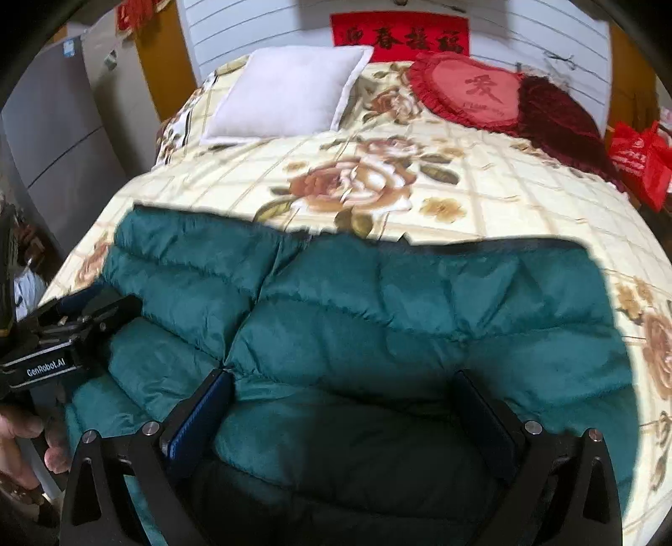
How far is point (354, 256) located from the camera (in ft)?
0.428

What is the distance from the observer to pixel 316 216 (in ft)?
0.941

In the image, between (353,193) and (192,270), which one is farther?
(353,193)

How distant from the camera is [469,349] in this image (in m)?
0.109

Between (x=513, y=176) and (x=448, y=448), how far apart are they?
41.2cm

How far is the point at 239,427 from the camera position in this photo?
0.298 ft

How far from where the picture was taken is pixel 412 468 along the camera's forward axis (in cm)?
7.6

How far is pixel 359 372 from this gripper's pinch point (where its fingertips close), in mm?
28

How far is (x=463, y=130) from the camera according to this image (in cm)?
54.2

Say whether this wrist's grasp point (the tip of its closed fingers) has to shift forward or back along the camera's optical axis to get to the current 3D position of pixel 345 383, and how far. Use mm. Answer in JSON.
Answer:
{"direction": "back", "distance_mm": 27}

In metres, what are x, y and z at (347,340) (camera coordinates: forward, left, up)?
(0.111, -0.004, -0.018)

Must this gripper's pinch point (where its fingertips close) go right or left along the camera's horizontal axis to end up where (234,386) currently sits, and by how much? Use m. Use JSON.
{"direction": "left", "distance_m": 0.049}

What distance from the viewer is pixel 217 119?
1.775 ft

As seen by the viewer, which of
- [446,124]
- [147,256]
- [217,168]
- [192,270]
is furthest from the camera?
[446,124]

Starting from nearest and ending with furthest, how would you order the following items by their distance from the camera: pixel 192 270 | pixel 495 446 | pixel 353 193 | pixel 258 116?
pixel 495 446 → pixel 192 270 → pixel 353 193 → pixel 258 116

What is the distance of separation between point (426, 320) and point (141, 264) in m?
0.208

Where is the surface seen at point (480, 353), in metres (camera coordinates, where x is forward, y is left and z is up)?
(0.105, -0.066, -0.025)

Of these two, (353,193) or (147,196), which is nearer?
(353,193)

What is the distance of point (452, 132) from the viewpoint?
1.710 feet

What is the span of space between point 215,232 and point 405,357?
14.3 cm

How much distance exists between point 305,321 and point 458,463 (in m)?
0.089

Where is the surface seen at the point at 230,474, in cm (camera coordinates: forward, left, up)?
(7.6, 4.1, -6.7)

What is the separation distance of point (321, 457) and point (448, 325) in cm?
7.9

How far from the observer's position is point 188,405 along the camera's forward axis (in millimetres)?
77

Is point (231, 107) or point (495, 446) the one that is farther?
point (231, 107)

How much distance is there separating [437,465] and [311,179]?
36.7cm

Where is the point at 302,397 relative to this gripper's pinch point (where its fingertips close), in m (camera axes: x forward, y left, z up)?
(-0.028, 0.016, -0.004)
